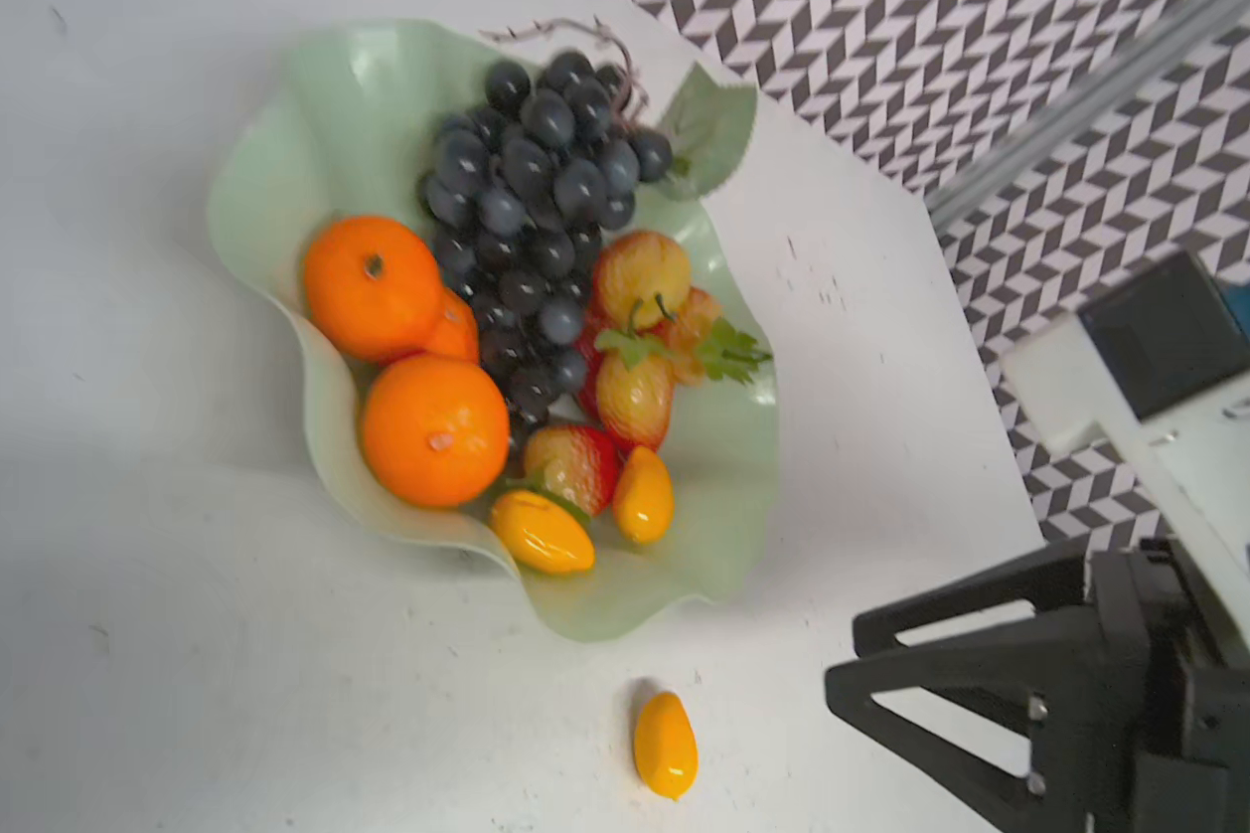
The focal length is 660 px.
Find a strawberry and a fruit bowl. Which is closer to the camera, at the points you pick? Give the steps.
Strawberry: at (569, 464), depth ≈ 25.9 cm
Fruit bowl: at (331, 153), depth ≈ 22.2 cm
Depths: 22.2 < 25.9
Answer: fruit bowl
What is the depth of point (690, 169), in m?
0.265
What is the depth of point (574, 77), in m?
0.248
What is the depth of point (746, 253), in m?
0.463
